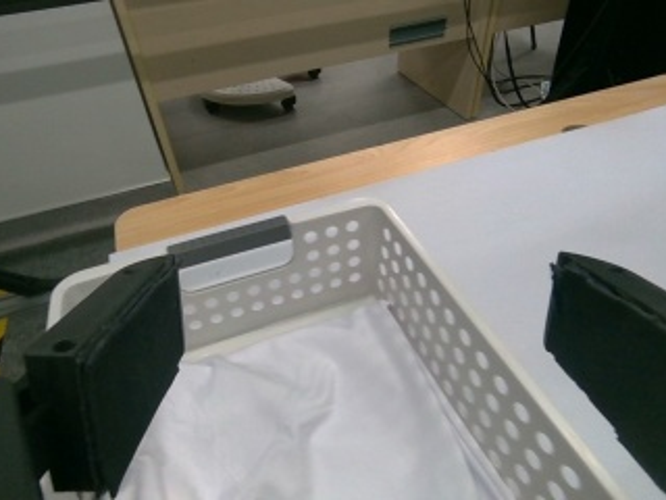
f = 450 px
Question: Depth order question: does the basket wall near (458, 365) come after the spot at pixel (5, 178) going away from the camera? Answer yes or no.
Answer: no

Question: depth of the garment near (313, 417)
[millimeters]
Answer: roughly 264 mm

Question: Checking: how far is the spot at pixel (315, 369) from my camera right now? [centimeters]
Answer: roughly 29 cm

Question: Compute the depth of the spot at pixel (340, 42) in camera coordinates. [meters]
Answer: roughly 1.43 m

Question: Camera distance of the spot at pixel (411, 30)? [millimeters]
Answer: roughly 1496 mm

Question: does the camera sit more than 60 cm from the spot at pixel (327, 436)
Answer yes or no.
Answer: no

